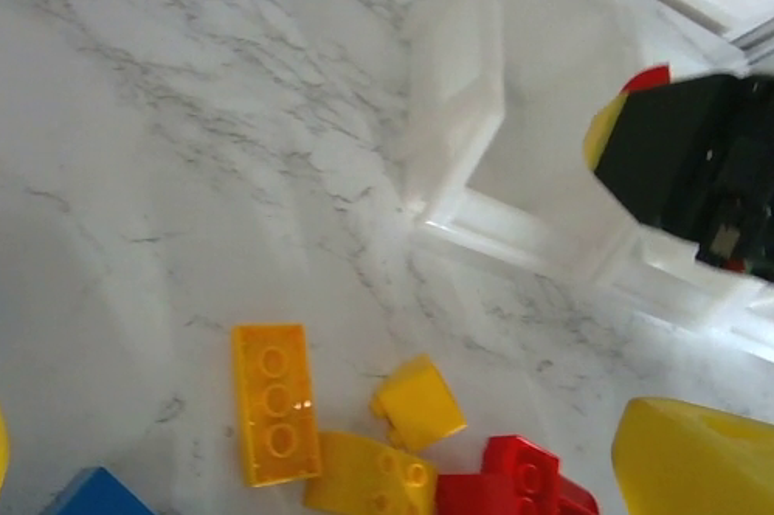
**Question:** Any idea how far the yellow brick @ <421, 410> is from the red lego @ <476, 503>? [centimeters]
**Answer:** About 4.7 centimeters.

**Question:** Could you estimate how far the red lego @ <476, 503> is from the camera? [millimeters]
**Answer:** About 268 millimeters.

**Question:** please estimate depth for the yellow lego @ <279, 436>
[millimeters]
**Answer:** About 248 millimeters.

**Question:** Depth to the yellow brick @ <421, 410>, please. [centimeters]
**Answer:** About 27.3 centimeters.

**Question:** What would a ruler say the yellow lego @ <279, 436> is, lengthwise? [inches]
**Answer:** About 2.5 inches.

